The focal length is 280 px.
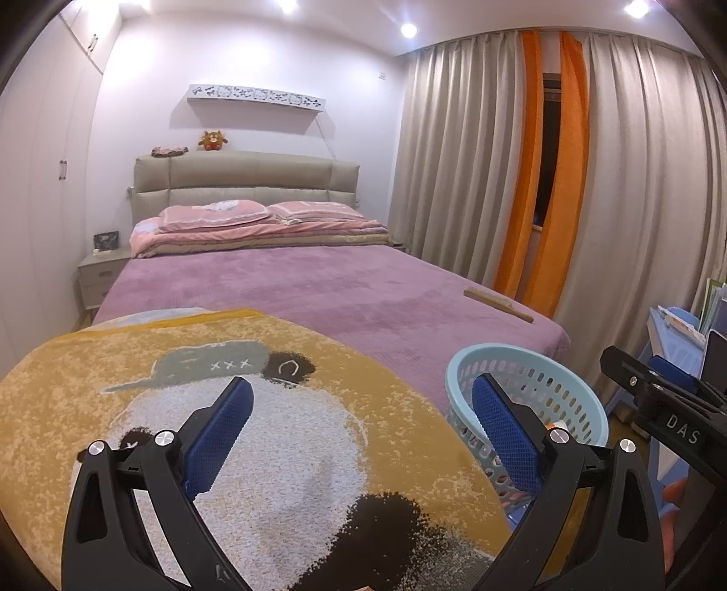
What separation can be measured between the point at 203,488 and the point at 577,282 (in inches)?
73.90

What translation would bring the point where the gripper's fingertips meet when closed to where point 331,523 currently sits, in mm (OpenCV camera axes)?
(-21, 110, 9)

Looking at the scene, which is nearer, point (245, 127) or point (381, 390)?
point (381, 390)

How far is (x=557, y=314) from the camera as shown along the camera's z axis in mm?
1496

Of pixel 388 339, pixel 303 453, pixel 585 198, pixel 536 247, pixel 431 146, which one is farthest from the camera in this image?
pixel 431 146

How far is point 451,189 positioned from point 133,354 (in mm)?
2306

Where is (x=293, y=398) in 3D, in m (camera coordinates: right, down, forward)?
(-0.065, 0.090, 0.244)

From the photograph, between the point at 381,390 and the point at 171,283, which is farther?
the point at 171,283

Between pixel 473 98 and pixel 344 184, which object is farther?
pixel 344 184

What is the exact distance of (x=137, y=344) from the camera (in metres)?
0.257

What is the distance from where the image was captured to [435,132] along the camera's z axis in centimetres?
207.4

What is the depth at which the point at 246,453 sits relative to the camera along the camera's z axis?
0.587 ft

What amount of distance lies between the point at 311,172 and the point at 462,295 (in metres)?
1.638

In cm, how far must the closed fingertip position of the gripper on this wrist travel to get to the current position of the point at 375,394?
14.4

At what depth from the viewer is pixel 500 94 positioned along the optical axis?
1.475 metres

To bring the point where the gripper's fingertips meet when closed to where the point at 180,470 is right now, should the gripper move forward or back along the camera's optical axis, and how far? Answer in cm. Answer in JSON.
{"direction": "back", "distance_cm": 7.4}

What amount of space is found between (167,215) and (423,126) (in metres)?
2.230

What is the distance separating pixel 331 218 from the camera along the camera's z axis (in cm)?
180.0

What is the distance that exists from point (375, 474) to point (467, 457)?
0.082 meters

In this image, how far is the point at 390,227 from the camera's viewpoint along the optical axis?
2.809m

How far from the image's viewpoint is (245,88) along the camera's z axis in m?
1.567

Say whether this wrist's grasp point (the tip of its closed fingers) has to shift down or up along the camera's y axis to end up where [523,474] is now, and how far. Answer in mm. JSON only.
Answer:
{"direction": "down", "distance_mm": 20}

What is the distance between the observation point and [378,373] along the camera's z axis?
0.964 feet

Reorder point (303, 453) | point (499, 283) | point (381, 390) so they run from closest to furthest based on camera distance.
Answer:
point (303, 453) → point (381, 390) → point (499, 283)

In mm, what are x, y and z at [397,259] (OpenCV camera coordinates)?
(202, -248, 1632)

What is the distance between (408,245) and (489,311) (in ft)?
5.400

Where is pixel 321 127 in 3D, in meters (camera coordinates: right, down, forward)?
(-0.375, -1.564, 2.148)
